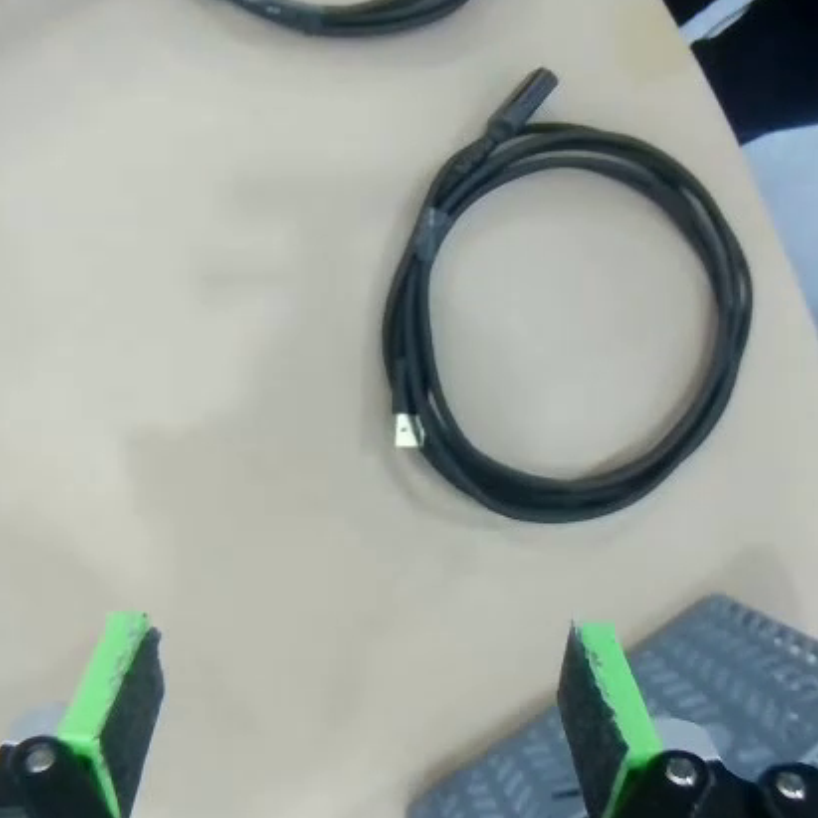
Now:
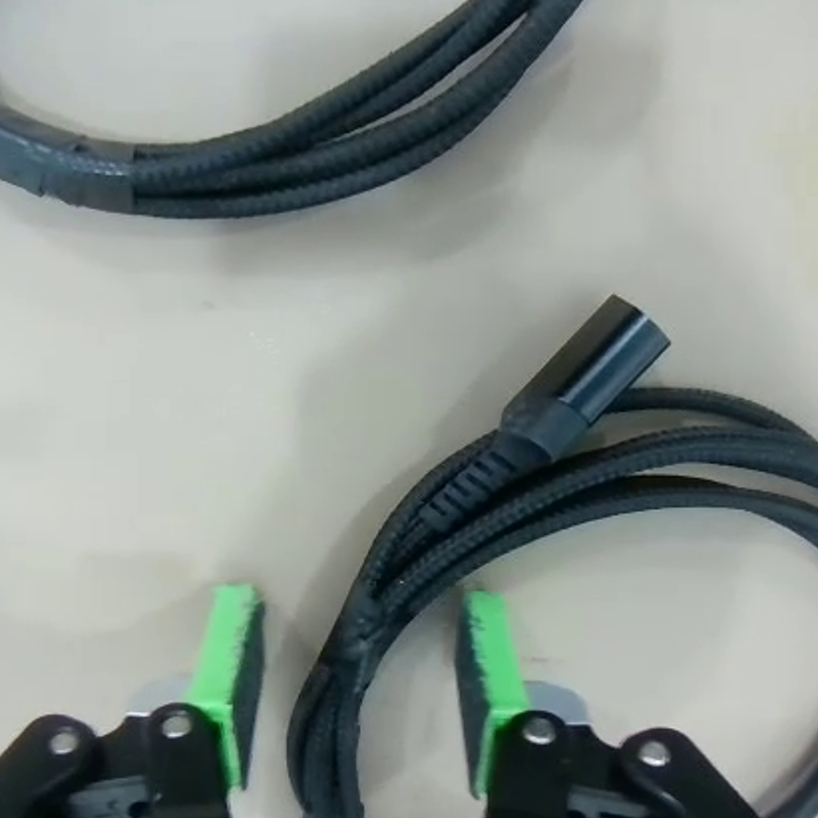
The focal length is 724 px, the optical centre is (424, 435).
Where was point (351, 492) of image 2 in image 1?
[414, 168]
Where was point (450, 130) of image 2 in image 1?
[454, 3]
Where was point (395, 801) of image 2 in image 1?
[445, 374]
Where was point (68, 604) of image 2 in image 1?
[254, 242]
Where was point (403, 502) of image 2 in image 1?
[444, 166]
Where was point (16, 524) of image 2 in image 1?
[227, 196]
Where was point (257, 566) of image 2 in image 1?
[367, 209]
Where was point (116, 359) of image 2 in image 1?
[296, 105]
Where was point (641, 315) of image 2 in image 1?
[542, 70]
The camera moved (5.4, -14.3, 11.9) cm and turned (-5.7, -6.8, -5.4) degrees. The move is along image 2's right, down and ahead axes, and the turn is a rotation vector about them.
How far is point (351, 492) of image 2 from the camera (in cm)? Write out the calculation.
Match in image 1: (414, 168)
Lens distortion: too large to triangulate
Depth by eye ≈ 14.4 cm
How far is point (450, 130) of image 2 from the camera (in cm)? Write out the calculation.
Match in image 1: (454, 3)
Lens distortion: too large to triangulate
Depth by eye ≈ 11.3 cm
